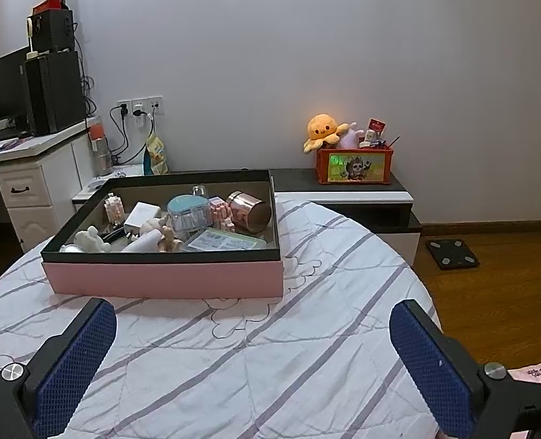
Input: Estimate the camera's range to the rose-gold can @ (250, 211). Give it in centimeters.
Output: ~43.2 centimeters
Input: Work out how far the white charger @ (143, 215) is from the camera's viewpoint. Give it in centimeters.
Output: ~44.6 centimeters
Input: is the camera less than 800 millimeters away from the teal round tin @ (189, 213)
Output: Yes
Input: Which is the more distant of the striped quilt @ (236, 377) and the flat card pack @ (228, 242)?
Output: The flat card pack
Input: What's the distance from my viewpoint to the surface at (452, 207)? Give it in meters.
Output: ~1.682 meters
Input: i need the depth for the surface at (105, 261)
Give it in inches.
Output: ~12.5 inches
